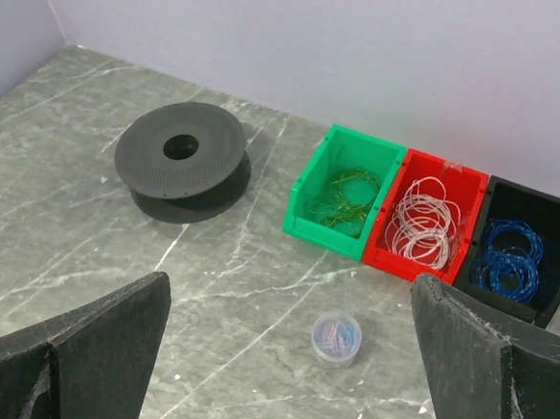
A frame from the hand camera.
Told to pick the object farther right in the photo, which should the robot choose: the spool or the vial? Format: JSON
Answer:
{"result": "the vial"}
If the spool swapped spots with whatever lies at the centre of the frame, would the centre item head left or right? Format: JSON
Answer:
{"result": "left"}
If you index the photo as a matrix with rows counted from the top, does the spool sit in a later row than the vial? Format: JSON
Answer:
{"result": "no"}
